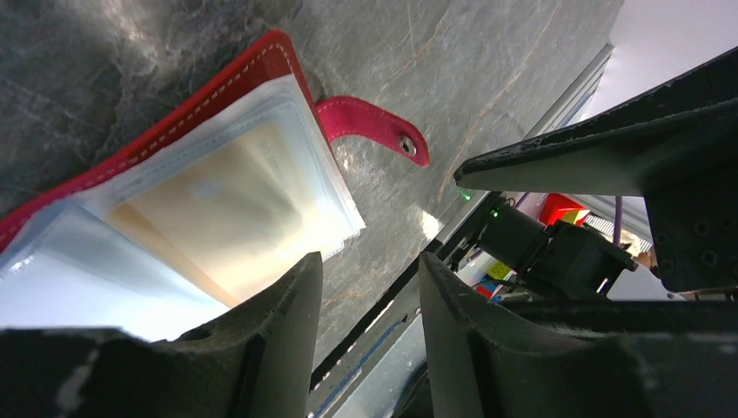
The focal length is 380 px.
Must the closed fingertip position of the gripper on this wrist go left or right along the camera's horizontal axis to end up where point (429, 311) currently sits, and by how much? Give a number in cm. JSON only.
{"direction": "right", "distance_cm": 1.9}

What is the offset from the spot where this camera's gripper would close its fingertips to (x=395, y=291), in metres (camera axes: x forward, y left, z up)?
(0.221, -0.022, -0.061)

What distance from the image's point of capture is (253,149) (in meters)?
0.12

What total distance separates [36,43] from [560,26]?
13.72 inches

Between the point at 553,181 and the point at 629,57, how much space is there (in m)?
0.50

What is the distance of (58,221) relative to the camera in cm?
9.3

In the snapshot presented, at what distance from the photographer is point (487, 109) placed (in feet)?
0.95

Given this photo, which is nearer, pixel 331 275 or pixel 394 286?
pixel 331 275

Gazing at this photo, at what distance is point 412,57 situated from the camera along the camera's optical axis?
0.598ft

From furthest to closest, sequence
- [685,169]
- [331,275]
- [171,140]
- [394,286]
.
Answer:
[394,286], [331,275], [685,169], [171,140]

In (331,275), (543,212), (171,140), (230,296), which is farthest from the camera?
(543,212)

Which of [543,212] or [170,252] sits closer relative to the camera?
[170,252]

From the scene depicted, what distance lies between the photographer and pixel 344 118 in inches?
6.08

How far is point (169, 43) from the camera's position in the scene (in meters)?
0.10

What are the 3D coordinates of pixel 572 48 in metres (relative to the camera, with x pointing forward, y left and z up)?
(0.373, -0.196, 0.162)

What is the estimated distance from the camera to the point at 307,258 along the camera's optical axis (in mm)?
131

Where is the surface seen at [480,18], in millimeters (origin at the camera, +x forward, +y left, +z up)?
(210, -59, 108)

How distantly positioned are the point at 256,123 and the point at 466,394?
0.09 metres

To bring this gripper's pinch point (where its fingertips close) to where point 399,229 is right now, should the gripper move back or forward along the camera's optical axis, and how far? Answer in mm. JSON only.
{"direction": "forward", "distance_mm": 138}

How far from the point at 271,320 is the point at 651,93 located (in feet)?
0.38

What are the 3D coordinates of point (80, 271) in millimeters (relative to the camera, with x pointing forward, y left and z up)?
(103, 81, -17)

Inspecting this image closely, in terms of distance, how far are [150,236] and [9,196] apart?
0.106 ft

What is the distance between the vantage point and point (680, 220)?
0.13m

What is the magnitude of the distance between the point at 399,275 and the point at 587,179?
23.8 cm

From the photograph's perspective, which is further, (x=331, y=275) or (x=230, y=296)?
(x=331, y=275)

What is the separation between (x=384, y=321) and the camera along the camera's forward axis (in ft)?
1.27

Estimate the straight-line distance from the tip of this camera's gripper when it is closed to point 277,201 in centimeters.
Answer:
4.2
